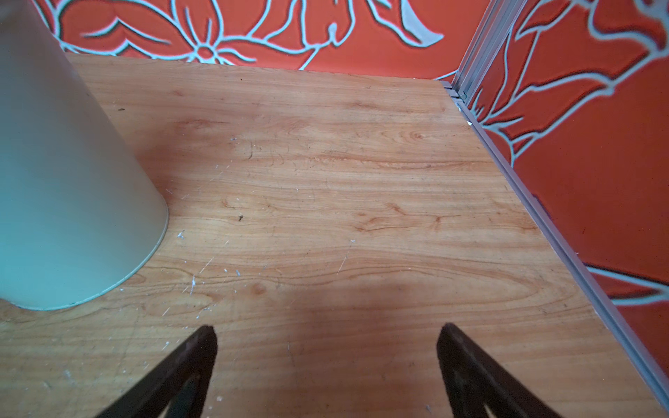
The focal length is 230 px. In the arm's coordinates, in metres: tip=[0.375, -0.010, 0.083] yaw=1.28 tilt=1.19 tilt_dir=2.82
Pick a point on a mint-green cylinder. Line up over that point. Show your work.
Mint-green cylinder: at (84, 208)
Where the gripper would land: (320, 368)
Offset right in the image ≈ -0.134 m
Offset up in the image ≈ 0.056 m
Image right, in the arm's axes = (cos(yaw), sin(yaw)) = (cos(1.28), sin(1.28)) = (0.287, 0.958)
Image up, in the arm's axes = (-sin(yaw), cos(yaw)) = (-0.958, 0.287)
Move = offset right × image right + offset up × image up = -0.134 × (0.287, 0.958) + 0.056 × (-0.958, 0.287) = (-0.092, -0.112) m
Goal = tip + move = (0.375, -0.010) + (-0.092, -0.112) = (0.283, -0.122) m
Distance to move = √((-0.092)² + (-0.112)²) = 0.145 m
Already lined up (within 0.02 m)? 0.145 ≥ 0.02, so no
